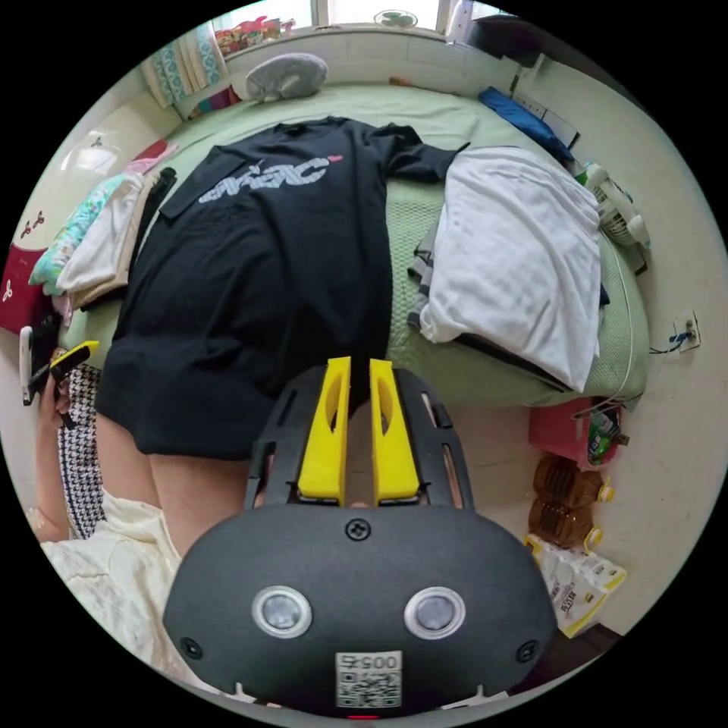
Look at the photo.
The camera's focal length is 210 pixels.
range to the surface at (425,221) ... 23.9cm.
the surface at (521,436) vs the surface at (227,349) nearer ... The surface at (227,349).
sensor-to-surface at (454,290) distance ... 19.1cm.
